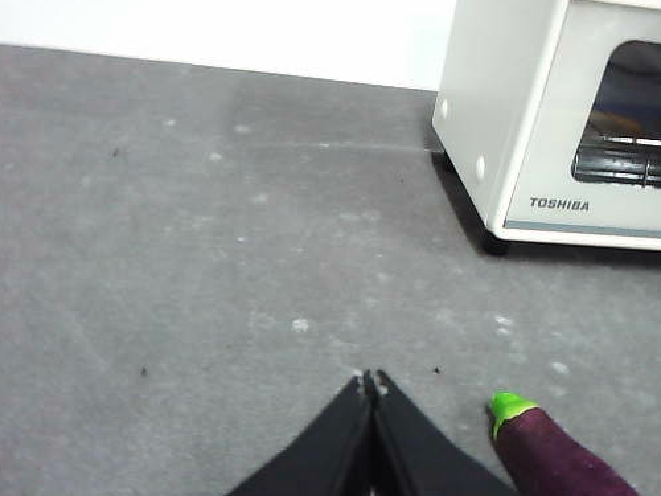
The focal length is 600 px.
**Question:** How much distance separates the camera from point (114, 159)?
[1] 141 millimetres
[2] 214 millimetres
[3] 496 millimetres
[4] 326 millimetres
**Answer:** 3

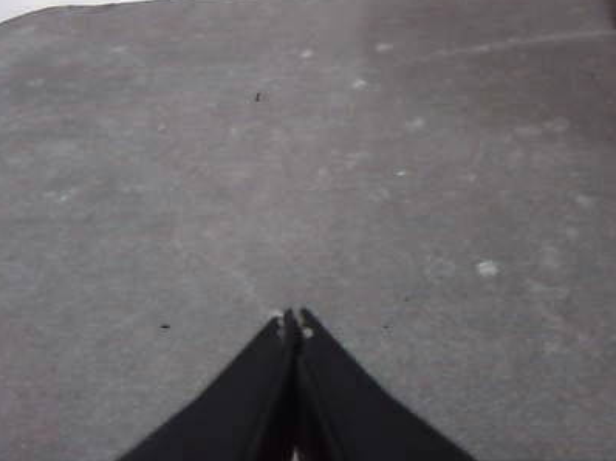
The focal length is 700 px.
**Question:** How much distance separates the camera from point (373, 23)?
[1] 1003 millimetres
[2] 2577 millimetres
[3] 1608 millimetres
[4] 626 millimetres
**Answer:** 4

